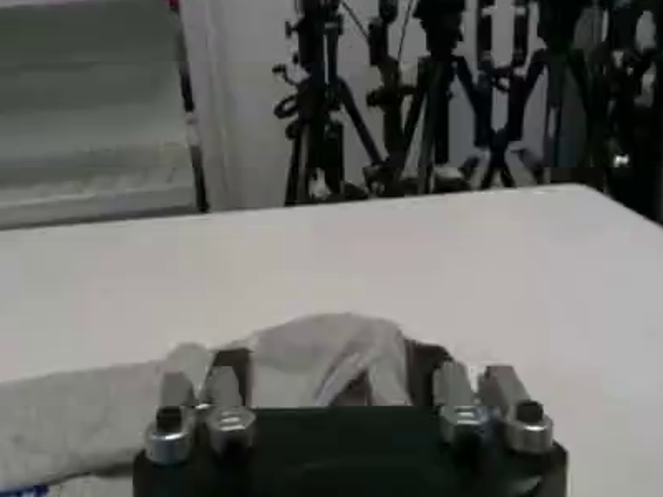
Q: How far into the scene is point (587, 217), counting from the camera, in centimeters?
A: 55.9
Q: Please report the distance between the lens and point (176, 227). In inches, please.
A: 24.2
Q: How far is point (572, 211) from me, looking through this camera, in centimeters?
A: 58.2
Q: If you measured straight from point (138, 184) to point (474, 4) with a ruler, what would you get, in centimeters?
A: 83.1
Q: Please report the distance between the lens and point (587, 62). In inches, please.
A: 47.0
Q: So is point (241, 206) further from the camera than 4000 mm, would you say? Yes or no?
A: no
